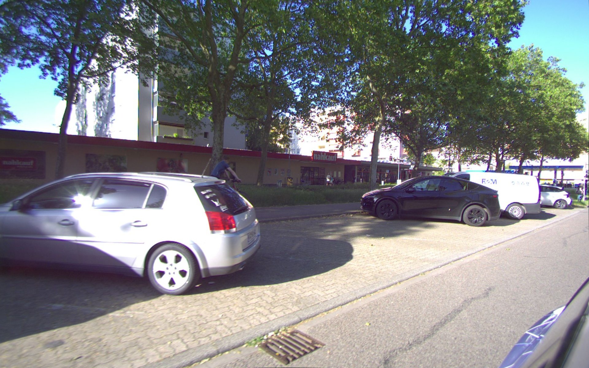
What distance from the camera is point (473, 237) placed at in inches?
313

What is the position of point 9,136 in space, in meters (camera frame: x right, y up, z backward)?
(-18.42, 2.78, -19.96)

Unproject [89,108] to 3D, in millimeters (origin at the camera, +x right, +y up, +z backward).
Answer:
(-32017, 11052, -48433)

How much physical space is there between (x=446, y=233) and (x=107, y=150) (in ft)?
86.3

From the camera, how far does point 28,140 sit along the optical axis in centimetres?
2211

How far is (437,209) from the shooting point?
10503mm

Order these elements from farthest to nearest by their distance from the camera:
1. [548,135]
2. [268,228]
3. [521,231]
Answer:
[548,135] → [521,231] → [268,228]

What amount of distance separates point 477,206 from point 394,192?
2.71 metres

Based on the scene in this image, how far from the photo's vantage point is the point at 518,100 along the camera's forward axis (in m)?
32.9

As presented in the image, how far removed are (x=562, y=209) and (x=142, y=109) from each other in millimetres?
32920

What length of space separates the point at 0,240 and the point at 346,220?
8096 mm

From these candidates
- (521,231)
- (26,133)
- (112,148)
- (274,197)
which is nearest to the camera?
(521,231)

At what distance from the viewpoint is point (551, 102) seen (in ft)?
112

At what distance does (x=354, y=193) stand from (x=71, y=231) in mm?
14456

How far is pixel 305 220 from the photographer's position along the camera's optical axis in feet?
31.7

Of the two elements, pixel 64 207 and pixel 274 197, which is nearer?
pixel 64 207

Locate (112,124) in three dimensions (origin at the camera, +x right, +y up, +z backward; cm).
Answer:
(-2174, 664, -3722)

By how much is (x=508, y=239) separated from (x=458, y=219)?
313cm

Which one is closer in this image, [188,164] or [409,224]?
[409,224]

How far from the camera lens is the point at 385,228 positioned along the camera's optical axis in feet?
28.6

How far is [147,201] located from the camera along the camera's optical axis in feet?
12.8

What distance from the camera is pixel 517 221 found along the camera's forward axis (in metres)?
11.3

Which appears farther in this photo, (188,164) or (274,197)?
(188,164)
